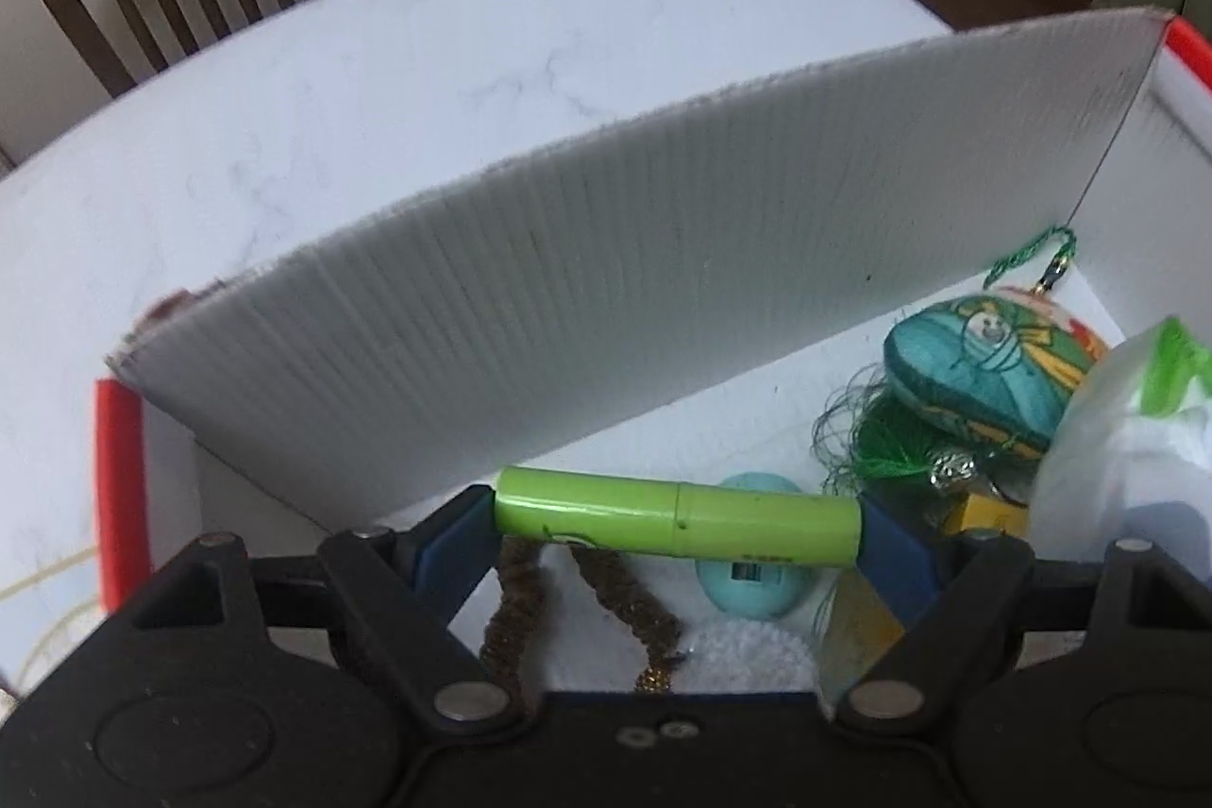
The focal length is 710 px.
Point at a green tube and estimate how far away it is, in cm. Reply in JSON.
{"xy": [614, 514], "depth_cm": 14.3}
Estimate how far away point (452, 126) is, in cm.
28.1
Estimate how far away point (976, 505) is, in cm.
16.1
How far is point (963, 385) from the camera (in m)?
0.165
